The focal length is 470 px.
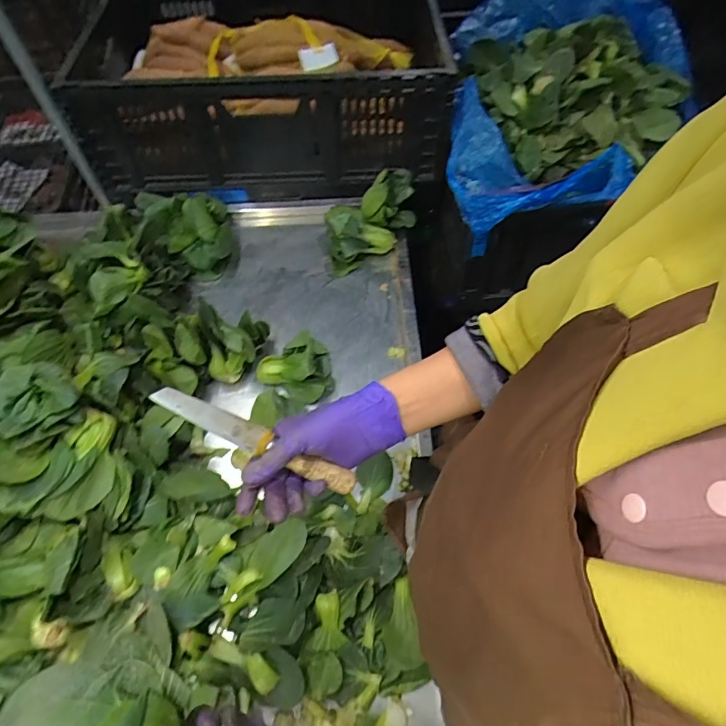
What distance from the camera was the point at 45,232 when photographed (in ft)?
2.67

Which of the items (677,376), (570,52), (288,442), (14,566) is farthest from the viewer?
(570,52)

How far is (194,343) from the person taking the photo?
2.133 feet

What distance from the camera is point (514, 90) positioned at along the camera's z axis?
79.3 centimetres

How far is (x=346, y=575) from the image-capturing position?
1.765 feet

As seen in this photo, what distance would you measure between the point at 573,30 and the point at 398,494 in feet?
2.79

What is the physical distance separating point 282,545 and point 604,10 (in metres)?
1.00

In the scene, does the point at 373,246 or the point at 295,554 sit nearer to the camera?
the point at 295,554

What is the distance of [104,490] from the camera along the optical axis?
1.803 feet

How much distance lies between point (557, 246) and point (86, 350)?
2.326ft

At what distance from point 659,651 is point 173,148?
0.87 m

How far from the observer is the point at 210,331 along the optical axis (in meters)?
0.62

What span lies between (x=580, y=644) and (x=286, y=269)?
71.8 cm

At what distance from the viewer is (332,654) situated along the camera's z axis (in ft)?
1.62

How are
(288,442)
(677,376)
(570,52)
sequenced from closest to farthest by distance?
(677,376), (288,442), (570,52)

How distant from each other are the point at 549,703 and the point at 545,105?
0.82 meters

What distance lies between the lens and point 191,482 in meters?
0.58

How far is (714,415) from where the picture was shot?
0.18m

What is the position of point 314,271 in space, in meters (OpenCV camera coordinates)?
(-0.083, -0.155, 0.806)

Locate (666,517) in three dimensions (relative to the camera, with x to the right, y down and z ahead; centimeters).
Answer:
(12.2, 6.2, 19.0)

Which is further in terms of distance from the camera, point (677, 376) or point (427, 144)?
point (427, 144)

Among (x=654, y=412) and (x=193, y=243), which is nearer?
(x=654, y=412)

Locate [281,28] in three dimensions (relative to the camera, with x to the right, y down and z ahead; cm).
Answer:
(-13.3, -54.5, 77.3)
